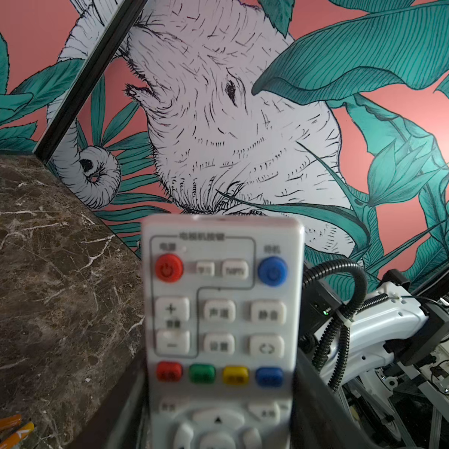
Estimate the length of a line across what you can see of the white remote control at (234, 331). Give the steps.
Real size ≈ 4.7 cm
Edges: (145, 331), (297, 331)
Size in pixels = 297 - 145 = 152 px
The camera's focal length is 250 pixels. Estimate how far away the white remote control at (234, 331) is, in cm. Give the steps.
Depth = focal length * real size / size in pixels = 250 * 4.7 / 152 = 7.7 cm
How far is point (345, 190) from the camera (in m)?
0.65
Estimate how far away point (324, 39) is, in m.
0.58
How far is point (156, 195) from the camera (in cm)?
72.9
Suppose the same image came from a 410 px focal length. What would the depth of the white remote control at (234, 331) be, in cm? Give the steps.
Depth = focal length * real size / size in pixels = 410 * 4.7 / 152 = 12.7 cm
